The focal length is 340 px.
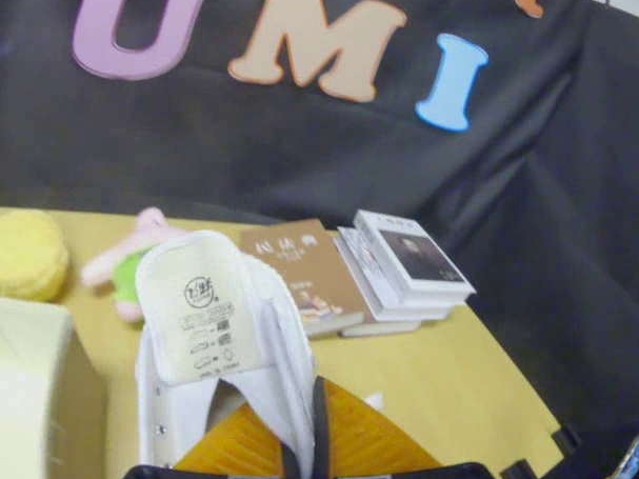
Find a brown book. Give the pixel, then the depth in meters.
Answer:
(303,275), 0.583 meters

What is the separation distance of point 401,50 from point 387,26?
0.078 metres

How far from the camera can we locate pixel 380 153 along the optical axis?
0.894 m

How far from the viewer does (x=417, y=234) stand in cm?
77.2

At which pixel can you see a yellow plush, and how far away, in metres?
(21,254), 0.341 metres

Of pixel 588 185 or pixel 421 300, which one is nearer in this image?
pixel 421 300

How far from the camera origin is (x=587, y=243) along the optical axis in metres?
0.793

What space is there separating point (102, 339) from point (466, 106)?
1034 millimetres

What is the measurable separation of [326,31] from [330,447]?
83.0 cm

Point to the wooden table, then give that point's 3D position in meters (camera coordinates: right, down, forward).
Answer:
(440, 385), at (0.210, 0.285, 0.517)

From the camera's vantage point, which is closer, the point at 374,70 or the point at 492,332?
the point at 374,70

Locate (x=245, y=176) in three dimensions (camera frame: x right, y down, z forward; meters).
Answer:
(-0.185, -0.184, 0.844)

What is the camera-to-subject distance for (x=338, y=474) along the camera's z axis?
7.2 centimetres

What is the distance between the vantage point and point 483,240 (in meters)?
1.138

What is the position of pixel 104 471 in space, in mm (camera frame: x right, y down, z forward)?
(-237, 293, 237)

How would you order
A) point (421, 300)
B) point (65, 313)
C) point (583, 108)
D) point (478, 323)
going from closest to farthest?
point (65, 313)
point (421, 300)
point (478, 323)
point (583, 108)

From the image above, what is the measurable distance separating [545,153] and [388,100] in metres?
0.613

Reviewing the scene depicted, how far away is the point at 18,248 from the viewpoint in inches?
13.45

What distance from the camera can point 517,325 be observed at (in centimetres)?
96.4

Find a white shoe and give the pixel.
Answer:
(219,322)

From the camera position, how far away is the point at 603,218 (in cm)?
75.6
